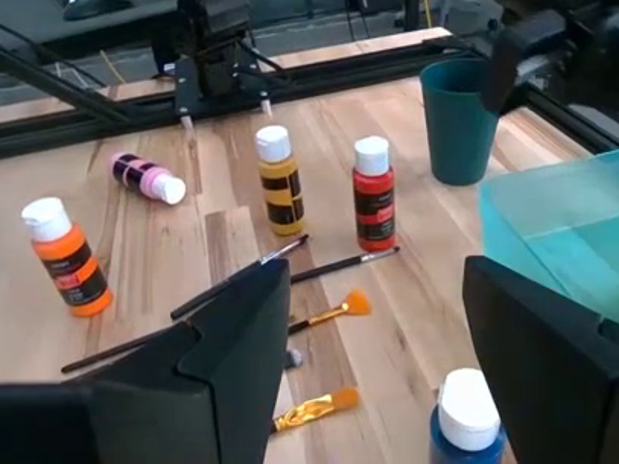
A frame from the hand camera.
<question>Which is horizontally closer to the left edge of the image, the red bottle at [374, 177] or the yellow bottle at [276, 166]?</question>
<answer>the yellow bottle</answer>
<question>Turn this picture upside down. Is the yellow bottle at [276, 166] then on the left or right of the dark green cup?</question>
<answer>right</answer>
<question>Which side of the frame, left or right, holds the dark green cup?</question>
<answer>right</answer>
